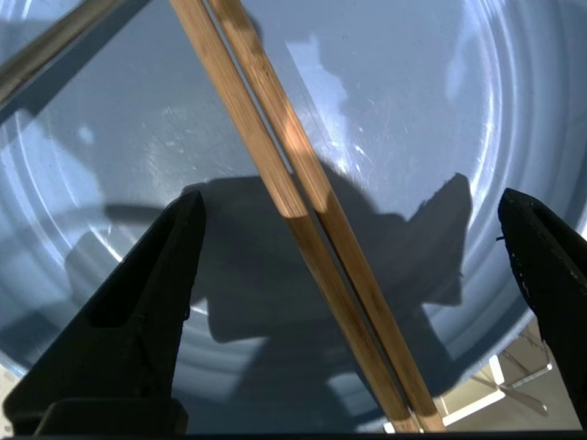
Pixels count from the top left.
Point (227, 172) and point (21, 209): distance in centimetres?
7 centimetres

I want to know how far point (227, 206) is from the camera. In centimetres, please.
15 centimetres

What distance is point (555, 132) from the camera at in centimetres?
14 centimetres

